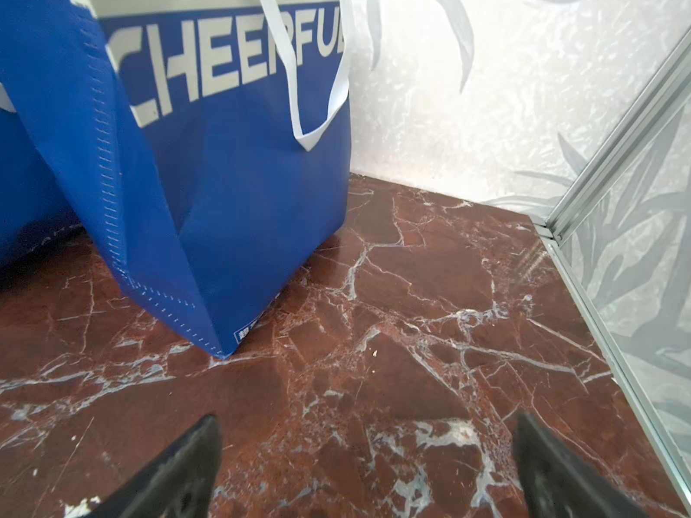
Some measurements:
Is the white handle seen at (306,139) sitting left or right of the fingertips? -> left
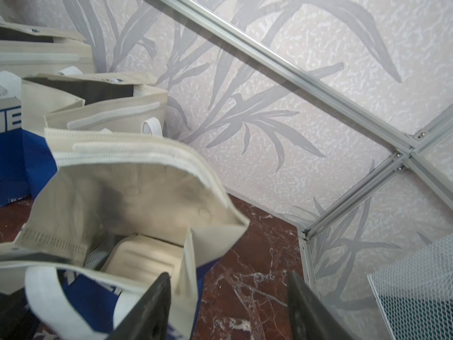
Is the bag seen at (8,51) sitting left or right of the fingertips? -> left
